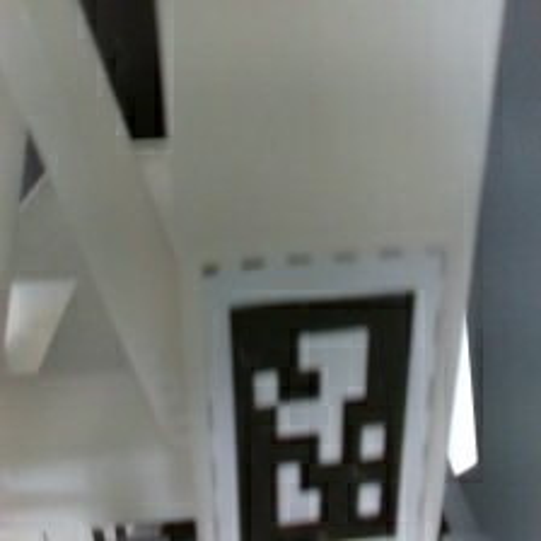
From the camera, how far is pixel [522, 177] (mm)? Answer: Close to 183 millimetres.
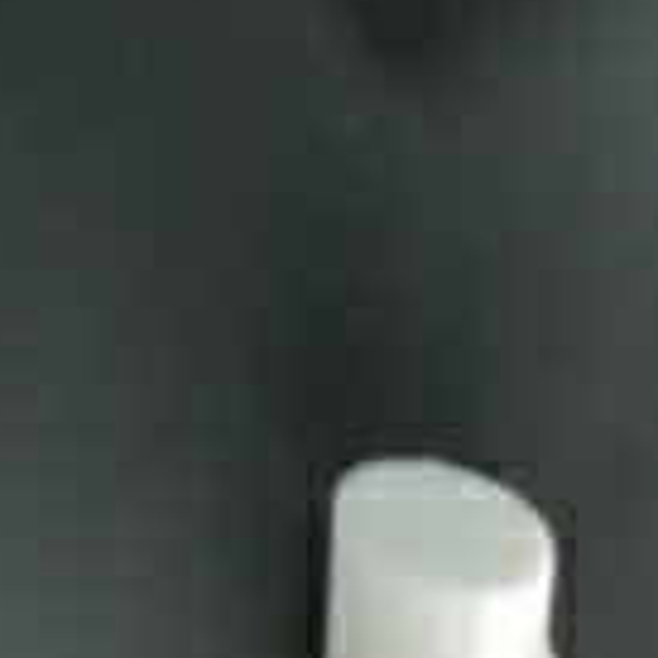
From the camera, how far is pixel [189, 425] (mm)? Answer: Close to 99 millimetres.
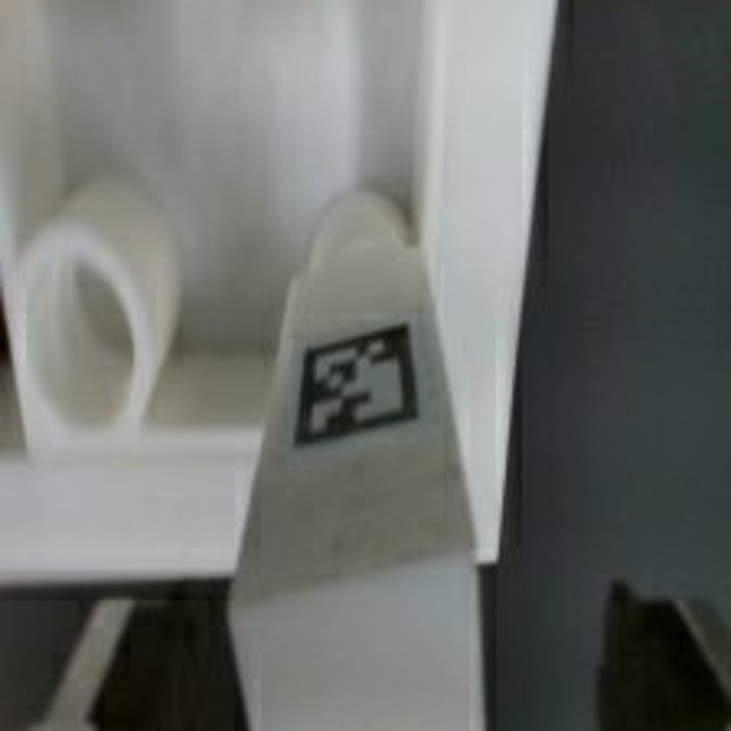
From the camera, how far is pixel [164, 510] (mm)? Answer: Close to 139 millimetres.
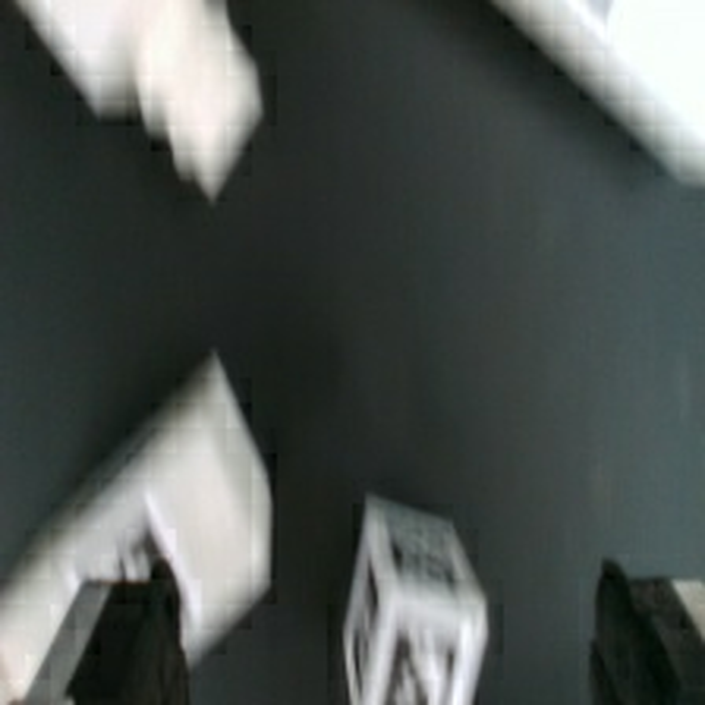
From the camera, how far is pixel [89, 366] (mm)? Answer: Close to 143 millimetres.
